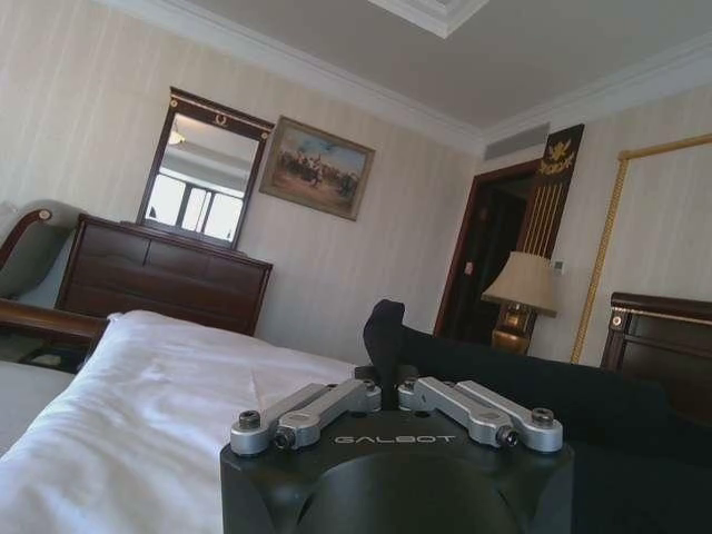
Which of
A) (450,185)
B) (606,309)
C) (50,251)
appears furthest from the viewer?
(450,185)

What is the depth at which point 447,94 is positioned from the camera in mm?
3369

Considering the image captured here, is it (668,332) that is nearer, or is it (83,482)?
(83,482)

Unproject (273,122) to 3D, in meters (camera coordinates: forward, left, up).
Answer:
(3.307, 0.649, 1.137)

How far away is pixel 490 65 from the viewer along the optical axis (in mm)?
2847

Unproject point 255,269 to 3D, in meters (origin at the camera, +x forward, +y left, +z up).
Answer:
(2.858, 0.675, 0.022)

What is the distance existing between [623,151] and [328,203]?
6.601 ft

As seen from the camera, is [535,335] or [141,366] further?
[535,335]

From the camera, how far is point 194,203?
10.246 feet

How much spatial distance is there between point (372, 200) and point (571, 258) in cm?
161.4

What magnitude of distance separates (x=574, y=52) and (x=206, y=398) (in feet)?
9.045

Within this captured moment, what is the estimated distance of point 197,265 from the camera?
2.736 m

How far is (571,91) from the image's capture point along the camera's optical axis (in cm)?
290.1

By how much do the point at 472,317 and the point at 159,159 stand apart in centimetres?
271.6

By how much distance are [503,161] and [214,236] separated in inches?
91.89

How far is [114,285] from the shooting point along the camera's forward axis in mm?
2583

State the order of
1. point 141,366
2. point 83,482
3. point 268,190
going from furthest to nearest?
1. point 268,190
2. point 141,366
3. point 83,482

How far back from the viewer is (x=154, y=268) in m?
2.654

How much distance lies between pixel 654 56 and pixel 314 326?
9.109 feet

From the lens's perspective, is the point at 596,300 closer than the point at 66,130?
Yes

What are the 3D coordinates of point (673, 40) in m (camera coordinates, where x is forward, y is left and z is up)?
(2.234, -1.612, 1.194)

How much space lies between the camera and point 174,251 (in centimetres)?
268.9

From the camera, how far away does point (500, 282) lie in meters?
2.557
